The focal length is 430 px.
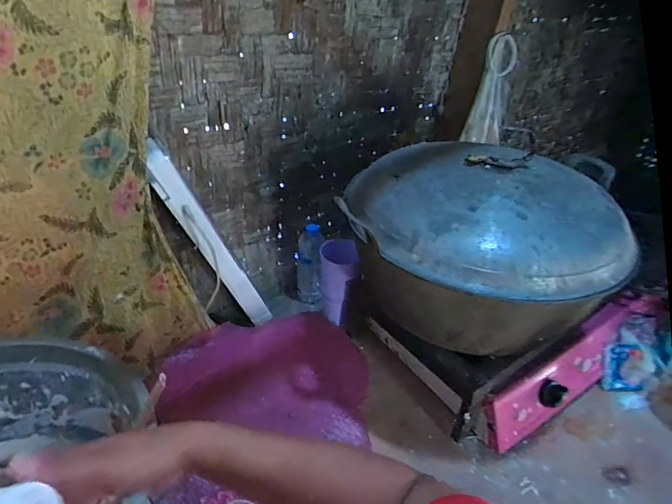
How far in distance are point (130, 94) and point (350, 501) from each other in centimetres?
58.6

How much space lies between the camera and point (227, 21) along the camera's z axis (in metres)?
0.724

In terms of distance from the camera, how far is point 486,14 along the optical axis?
987 millimetres

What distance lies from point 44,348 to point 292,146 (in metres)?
0.588

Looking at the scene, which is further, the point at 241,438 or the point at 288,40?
the point at 288,40

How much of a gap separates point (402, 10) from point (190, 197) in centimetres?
60.8

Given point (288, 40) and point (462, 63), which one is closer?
point (288, 40)

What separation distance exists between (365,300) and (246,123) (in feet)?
1.400

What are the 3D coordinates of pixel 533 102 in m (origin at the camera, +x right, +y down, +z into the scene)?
(0.591, -0.448, 1.286)

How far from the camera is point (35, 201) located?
576mm

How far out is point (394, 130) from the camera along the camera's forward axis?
43.30 inches

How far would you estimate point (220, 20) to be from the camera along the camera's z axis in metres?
0.713

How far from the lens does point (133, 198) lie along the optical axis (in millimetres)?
659

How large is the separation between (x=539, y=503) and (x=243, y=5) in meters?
0.923

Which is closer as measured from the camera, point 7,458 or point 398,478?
point 398,478

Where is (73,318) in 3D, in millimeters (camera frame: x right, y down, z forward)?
(-421, 107, 689)

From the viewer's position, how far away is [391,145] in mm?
1113

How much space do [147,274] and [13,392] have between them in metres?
0.253

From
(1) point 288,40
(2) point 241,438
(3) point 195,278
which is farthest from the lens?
(3) point 195,278

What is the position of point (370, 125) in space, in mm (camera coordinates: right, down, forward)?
(85, -311, 1058)

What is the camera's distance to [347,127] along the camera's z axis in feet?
3.326

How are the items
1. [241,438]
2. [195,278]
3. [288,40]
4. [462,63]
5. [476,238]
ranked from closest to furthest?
[241,438] → [476,238] → [288,40] → [195,278] → [462,63]

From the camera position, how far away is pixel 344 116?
99.1cm
